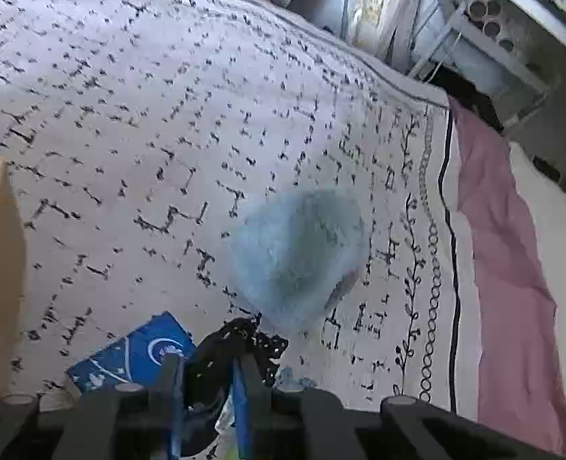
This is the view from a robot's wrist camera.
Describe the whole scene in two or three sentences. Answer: A pale surface covered with a dark floral print fills most of the view, with a crumpled light blue item lying near the middle. Below it are a dark blue packet with a white design and a black crumpled item, partly hidden by the dark gripper along the bottom edge. A pinkish strip of fabric runs down the right side.
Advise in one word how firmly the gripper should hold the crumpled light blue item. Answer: Gently
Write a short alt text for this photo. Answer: Gripper above items on a floral-patterned cloth
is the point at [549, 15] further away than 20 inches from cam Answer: Yes.
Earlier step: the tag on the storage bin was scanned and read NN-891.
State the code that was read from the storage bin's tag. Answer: The storage bin's tag read NN-891.
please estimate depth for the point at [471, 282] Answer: The point at [471, 282] sits about 18.9 inches away.
